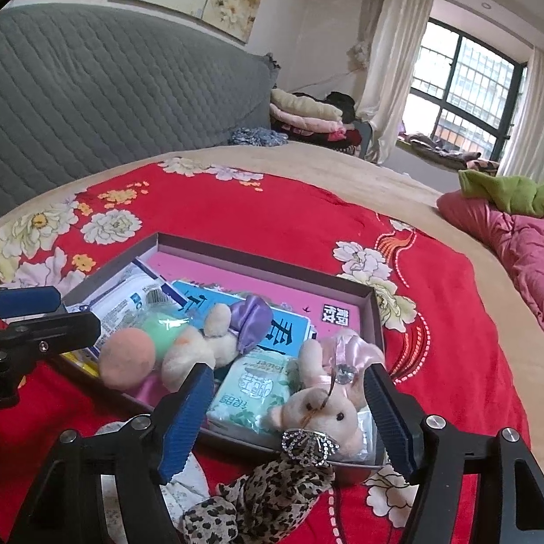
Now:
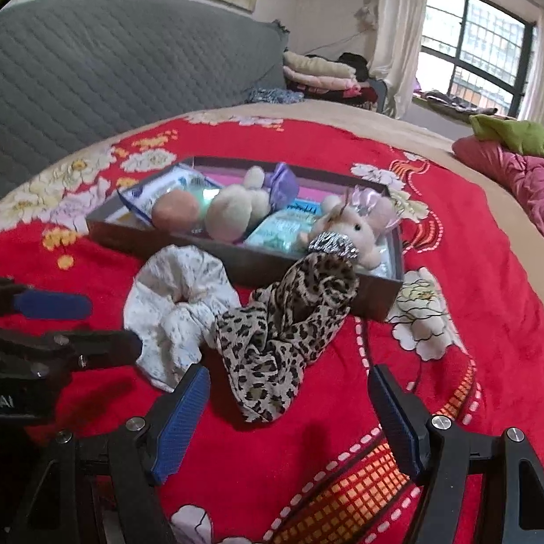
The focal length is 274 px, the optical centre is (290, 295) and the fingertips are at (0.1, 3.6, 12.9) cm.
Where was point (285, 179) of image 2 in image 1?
[256, 320]
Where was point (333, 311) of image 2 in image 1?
[306, 506]
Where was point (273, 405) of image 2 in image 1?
out of view
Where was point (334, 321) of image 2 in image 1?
[306, 510]
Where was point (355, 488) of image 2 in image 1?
out of view
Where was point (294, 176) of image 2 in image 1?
[266, 307]
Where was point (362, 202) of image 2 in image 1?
[347, 361]
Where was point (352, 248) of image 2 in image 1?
[331, 445]
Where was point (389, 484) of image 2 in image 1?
out of view
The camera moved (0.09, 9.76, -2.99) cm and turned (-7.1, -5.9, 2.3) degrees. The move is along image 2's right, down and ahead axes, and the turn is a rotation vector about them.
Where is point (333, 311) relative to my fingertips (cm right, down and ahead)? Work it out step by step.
Match in image 1: (306, 506)
Lens distortion: too large to triangulate
Estimated depth ≈ 17.0 cm
Right of the camera = (x - centre x) × depth / focal length = (333 - 290) × 17.0 / 274 = 2.7 cm
Down from the camera = (y - centre y) × depth / focal length = (311 - 295) × 17.0 / 274 = 1.0 cm
From the fingertips = (right, down, depth) - fingertips = (2.7, 1.0, 17.0) - (0.1, 3.6, 12.9) = (2.6, -2.6, 4.1) cm
Is that point where the fingertips would close? no
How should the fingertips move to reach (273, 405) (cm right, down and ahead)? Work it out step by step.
Match in image 1: out of view, so can't triangulate
Estimated depth ≈ 13.4 cm
Right of the camera ≈ -0.9 cm
Down from the camera ≈ 5.7 cm
From the fingertips = (right, down, depth) - fingertips = (-0.9, 5.7, 13.4) - (0.1, 3.6, 12.9) = (-1.0, 2.1, 0.5) cm
Is that point where the fingertips would close? no
